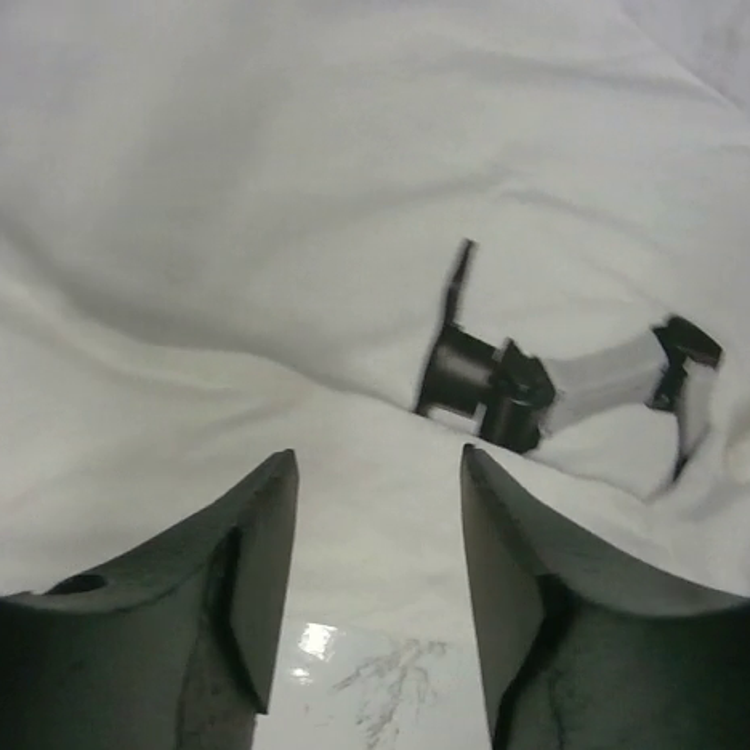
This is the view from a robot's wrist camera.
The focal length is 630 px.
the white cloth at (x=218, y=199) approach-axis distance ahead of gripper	12.9 cm.
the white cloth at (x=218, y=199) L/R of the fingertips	Left.
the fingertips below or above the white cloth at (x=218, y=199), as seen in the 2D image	Below.
